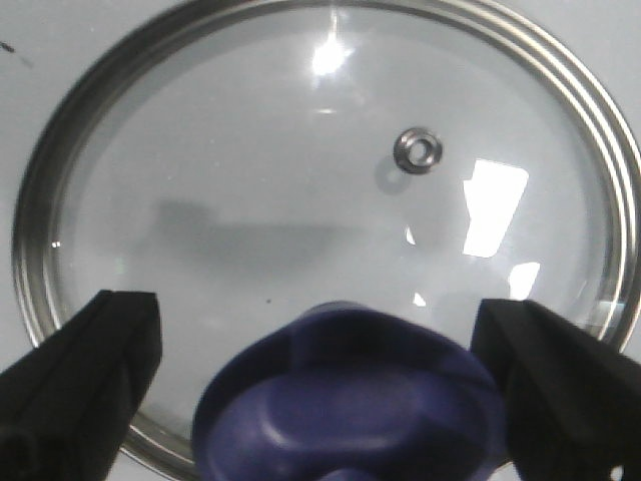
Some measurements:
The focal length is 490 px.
From where the picture was taken, the point at (547, 43) is about 12 centimetres away.
For the point at (445, 399) versus the point at (34, 361), the deeper object is the point at (445, 399).
A straight line from the point at (114, 338) to the point at (547, 43) would be 12 centimetres long.
The distance from the point at (445, 399) to the point at (455, 254) is 6 centimetres.
